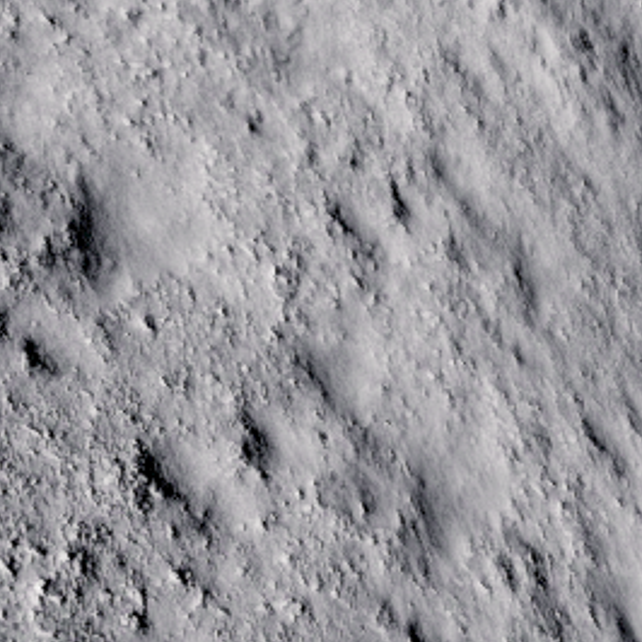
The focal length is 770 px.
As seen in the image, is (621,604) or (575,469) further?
(575,469)

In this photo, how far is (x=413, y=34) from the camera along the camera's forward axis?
1188 centimetres

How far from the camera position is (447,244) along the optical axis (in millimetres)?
10022

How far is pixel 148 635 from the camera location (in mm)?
5390

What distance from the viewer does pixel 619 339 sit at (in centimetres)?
1111

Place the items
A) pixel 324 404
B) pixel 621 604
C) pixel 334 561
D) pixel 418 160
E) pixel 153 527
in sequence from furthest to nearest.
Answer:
pixel 418 160 > pixel 621 604 > pixel 324 404 > pixel 334 561 > pixel 153 527

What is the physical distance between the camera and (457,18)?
12731 mm

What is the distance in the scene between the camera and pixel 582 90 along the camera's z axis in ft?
45.3

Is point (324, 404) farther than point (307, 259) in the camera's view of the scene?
No

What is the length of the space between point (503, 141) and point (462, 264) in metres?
2.76

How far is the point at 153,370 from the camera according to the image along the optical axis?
6.76m

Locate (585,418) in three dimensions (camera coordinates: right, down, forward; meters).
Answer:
(3.26, 1.29, 9.73)

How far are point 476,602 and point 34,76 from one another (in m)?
6.66

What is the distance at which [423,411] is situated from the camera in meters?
8.29

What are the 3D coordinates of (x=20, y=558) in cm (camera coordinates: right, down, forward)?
(-217, 172, 522)

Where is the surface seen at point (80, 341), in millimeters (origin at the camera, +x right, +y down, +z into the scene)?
(-2052, 212, 6533)

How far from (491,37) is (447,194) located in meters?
3.70

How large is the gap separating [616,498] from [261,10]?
290 inches

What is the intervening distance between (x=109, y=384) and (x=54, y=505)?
1222 mm

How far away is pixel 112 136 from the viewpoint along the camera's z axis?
800 cm

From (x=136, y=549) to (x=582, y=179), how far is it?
372 inches

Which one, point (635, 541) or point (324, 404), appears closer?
point (324, 404)

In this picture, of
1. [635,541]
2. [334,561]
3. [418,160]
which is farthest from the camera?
[418,160]
